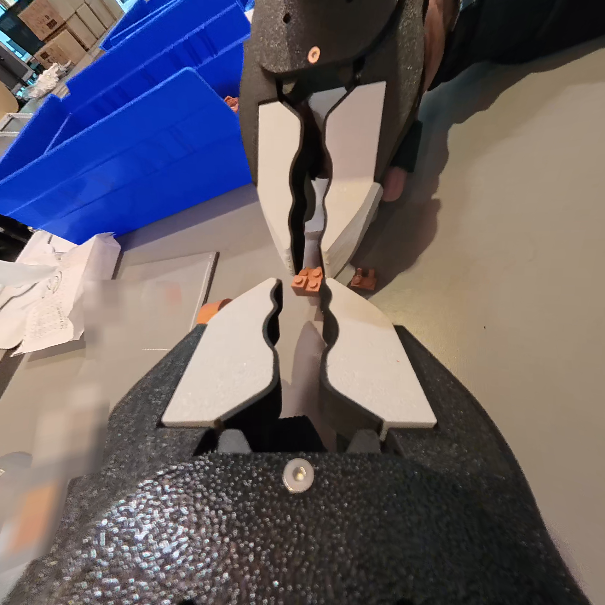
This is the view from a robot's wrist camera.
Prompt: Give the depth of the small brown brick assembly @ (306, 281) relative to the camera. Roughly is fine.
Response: Roughly 14 centimeters from the viewpoint.

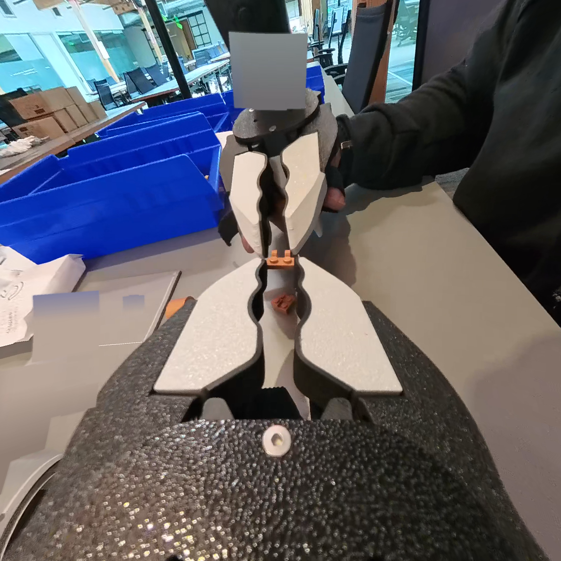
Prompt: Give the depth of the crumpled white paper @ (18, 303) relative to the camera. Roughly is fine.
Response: Roughly 25 centimeters from the viewpoint.

